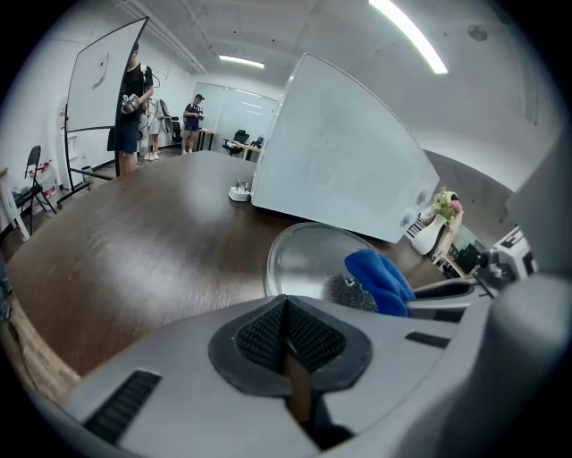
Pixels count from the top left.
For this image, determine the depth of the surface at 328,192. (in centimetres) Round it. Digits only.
22
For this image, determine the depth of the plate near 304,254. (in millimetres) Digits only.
176
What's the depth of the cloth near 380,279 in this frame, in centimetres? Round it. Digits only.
14
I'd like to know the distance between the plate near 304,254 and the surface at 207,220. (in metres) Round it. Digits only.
0.14
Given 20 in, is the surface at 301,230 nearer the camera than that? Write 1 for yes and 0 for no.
1
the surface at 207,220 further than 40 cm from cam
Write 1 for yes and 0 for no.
0
